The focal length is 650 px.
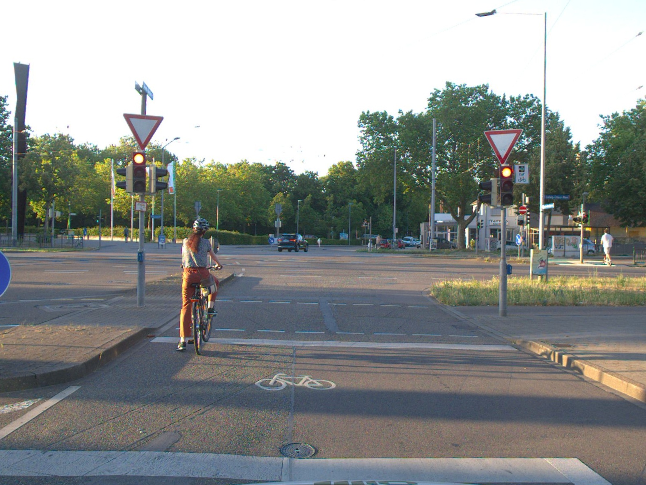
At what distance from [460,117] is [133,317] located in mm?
54470

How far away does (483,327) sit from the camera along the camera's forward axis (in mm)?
12788

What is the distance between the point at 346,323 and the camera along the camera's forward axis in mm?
12516

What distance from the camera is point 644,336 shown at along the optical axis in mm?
10364

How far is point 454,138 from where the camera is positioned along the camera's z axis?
67.1 metres

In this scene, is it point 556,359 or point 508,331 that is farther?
point 508,331

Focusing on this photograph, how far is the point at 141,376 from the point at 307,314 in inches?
259

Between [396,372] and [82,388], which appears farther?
[396,372]

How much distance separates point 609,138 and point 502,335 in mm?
68502

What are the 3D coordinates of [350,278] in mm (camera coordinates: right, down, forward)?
(1042, 1301, 24700)

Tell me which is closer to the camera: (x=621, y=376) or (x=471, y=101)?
(x=621, y=376)

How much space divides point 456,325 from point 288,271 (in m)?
14.8

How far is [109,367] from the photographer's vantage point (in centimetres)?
789

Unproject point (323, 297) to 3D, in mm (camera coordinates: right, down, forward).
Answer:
(18, 1373, 17166)

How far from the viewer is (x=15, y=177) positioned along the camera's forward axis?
59.8 meters

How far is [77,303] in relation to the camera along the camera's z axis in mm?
14834

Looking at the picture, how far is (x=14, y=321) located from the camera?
11.8 metres

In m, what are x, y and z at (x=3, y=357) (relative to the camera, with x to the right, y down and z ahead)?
(-3.64, 1.24, 7.47)

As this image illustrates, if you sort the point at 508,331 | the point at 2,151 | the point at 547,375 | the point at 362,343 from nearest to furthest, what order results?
the point at 547,375
the point at 362,343
the point at 508,331
the point at 2,151

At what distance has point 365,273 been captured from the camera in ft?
89.3

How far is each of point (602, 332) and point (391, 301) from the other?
661 centimetres

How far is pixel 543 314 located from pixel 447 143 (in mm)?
54801

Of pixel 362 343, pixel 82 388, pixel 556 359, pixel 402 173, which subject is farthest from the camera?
pixel 402 173
